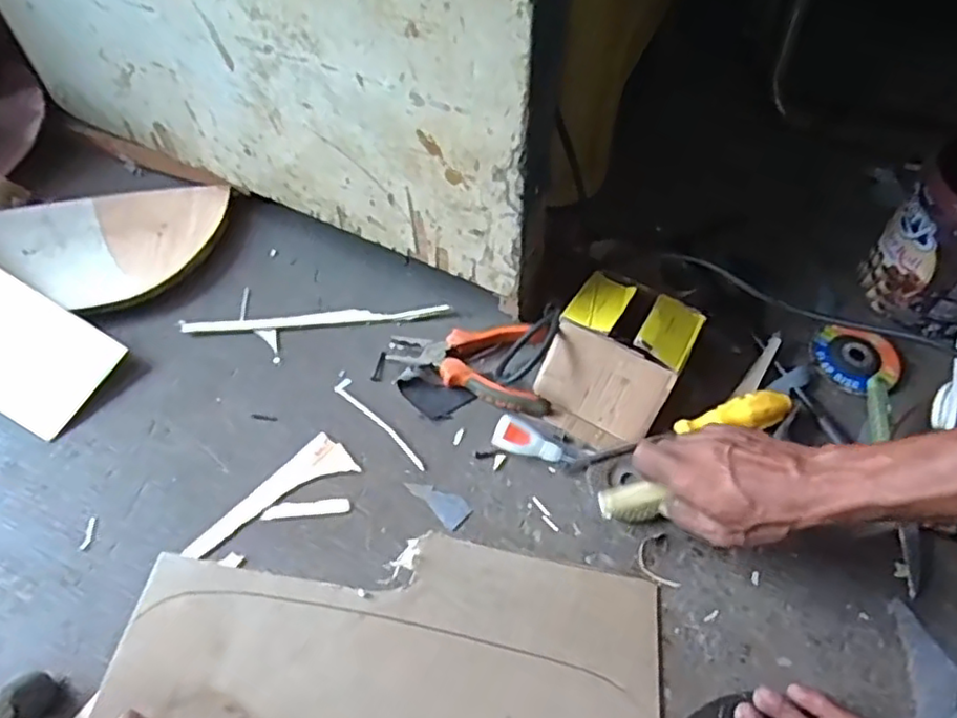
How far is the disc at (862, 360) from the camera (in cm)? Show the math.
Opposite edges: (812, 358), (901, 358)
Real span parallel to the image plane ≈ 8.8 cm
Span in pixels = 901 - 812 = 89 px
Focal length ≈ 690 px
Depth = focal length * real span / span in pixels = 690 * 8.8 / 89 = 68.2 cm
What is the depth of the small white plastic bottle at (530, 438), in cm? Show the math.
Opposite edges: (494, 428), (574, 458)
Real span parallel to the image plane ≈ 7.6 cm
Span in pixels = sqrt((574 - 494)^2 + (458 - 428)^2) = 85 px
Depth = focal length * real span / span in pixels = 690 * 7.6 / 85 = 61.7 cm
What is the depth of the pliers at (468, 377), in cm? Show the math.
Opposite edges: (377, 365), (550, 405)
Real span parallel to the image plane ≈ 17.2 cm
Span in pixels = sqrt((550 - 377)^2 + (405 - 365)^2) = 178 px
Depth = focal length * real span / span in pixels = 690 * 17.2 / 178 = 66.7 cm
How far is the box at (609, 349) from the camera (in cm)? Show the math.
Opposite edges: (649, 288), (576, 441)
Real span parallel to the image plane ≈ 15.7 cm
Span in pixels = sqrt((649 - 576)^2 + (441 - 288)^2) = 170 px
Depth = focal length * real span / span in pixels = 690 * 15.7 / 170 = 63.7 cm
